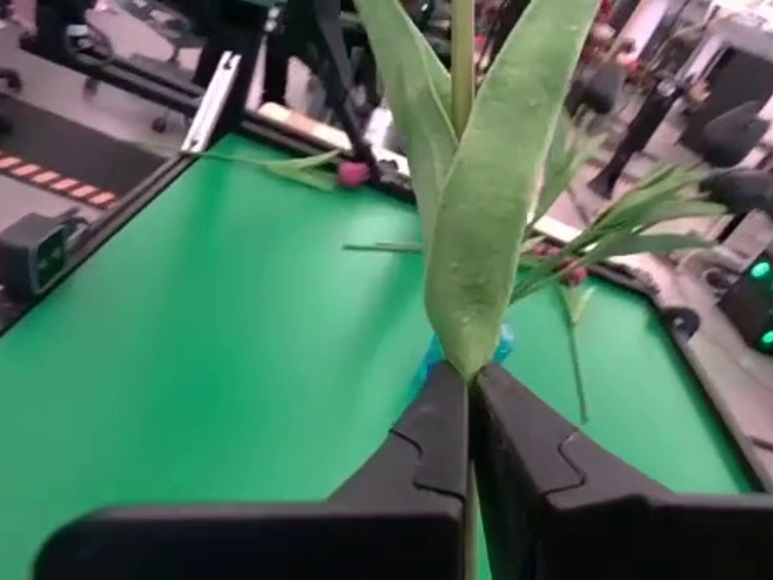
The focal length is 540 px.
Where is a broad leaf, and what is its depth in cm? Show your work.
Position in the image: (492, 181)
Edges: (455, 166), (536, 190)
Span in pixels = √((536 - 455)² + (190 - 166)²) = 84 px
Real span ≈ 1.6 cm
Depth = focal length × real span / span in pixels = 540 × 1.6 / 84 = 10.3 cm
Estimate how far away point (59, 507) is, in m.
0.306
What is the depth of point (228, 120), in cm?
76.2
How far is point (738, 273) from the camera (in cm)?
390.4
